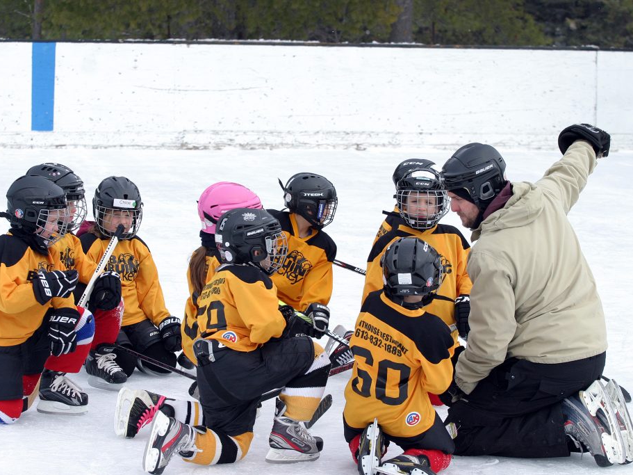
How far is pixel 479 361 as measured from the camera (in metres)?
6.19

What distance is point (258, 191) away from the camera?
1650cm

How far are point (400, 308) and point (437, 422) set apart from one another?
0.48 m

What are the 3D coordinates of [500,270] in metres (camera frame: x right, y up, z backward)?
(0.64, -0.12, -5.94)

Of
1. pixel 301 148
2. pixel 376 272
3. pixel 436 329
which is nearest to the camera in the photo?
pixel 436 329

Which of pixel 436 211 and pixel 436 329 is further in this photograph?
pixel 436 211

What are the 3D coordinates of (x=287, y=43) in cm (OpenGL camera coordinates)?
(-38, 251, -2197)

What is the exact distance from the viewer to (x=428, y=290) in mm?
5694

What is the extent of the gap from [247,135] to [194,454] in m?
15.9

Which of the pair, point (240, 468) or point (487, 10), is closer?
point (240, 468)

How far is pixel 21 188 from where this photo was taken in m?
6.80

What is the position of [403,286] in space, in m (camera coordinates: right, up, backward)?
(0.29, -0.16, -5.64)

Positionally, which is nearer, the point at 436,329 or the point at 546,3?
the point at 436,329

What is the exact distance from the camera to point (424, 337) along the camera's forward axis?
568cm

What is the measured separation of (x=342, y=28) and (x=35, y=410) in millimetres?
25154

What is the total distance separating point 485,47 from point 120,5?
961 cm

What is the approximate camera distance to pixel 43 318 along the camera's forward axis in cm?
708

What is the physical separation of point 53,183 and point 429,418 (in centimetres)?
203

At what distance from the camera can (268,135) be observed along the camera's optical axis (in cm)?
2176

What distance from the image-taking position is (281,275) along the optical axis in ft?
26.3

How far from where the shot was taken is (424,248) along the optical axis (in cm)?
570

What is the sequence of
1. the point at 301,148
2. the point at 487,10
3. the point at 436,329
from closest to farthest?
the point at 436,329 < the point at 301,148 < the point at 487,10

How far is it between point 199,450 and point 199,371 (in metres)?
0.40
